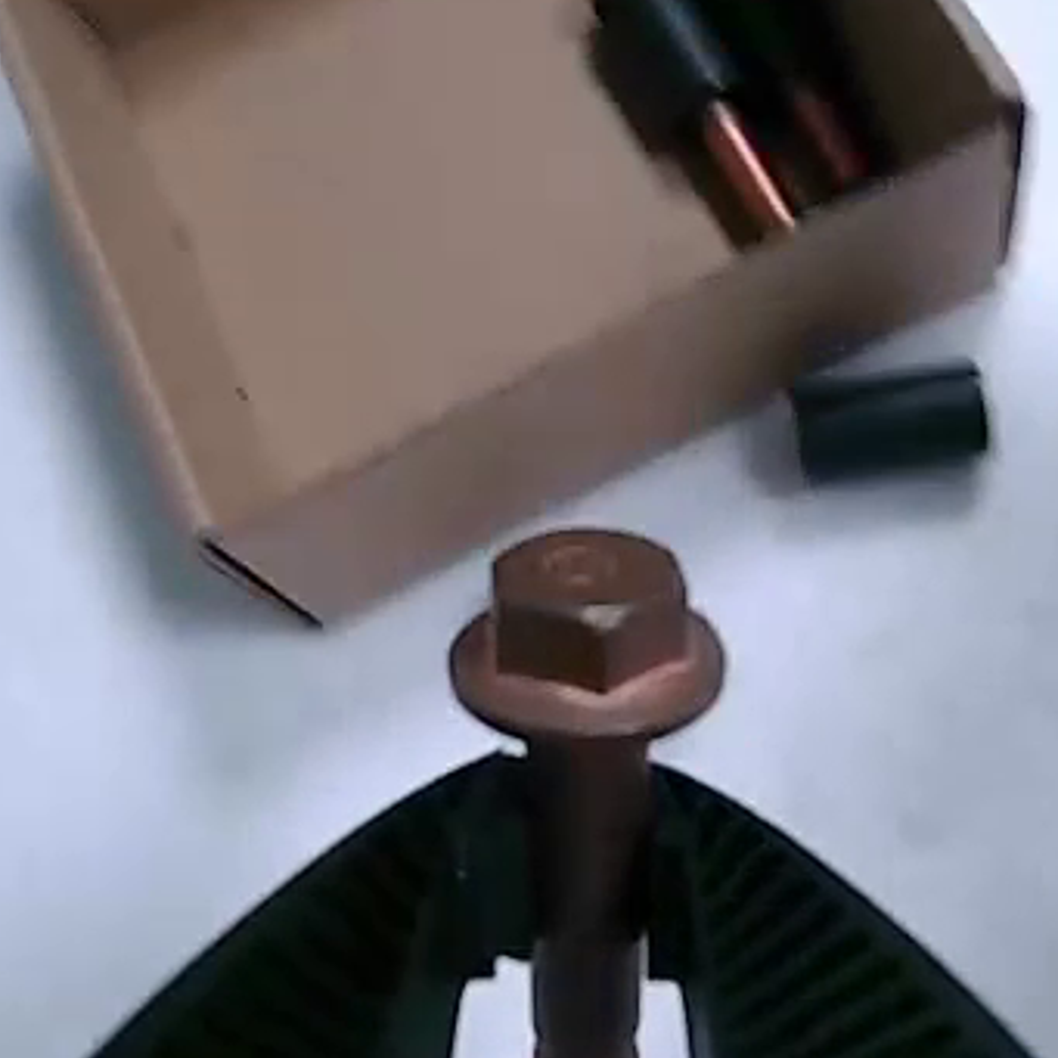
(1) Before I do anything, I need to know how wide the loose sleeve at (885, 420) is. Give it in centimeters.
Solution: 1.9 cm.
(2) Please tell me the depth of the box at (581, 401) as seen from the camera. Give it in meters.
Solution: 0.261 m.
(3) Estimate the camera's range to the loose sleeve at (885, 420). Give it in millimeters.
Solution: 264 mm.
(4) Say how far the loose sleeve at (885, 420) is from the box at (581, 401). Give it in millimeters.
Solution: 57 mm.
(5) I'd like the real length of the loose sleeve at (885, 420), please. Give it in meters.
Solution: 0.036 m.
